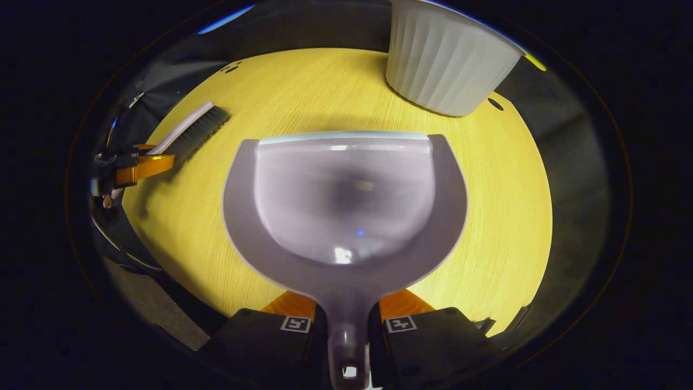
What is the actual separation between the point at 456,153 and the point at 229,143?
36.5 centimetres

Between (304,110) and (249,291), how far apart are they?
316 mm

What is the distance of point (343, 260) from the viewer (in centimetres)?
14.3

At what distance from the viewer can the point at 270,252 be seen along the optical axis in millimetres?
128

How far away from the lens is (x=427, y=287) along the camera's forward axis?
0.567ft

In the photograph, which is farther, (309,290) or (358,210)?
(358,210)

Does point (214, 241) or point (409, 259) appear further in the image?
point (214, 241)

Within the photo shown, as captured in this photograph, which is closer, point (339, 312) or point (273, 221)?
point (339, 312)

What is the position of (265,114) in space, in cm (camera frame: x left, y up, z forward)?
(14.2, 16.7, 24.2)

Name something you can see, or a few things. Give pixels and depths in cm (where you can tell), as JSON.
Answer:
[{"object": "white ribbed garbage bin", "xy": [444, 63]}, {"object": "lilac dustpan", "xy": [344, 200], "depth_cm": 15.8}]

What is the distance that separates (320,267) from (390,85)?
346 mm

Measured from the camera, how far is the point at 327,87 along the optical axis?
0.256 meters

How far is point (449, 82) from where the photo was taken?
0.162 m

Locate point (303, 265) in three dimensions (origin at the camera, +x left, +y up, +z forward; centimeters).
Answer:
(3.7, -6.2, 13.2)

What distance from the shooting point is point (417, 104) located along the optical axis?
0.249 meters

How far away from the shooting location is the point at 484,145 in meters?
0.225

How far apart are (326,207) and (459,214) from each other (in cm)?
11.6

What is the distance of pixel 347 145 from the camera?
0.158 m
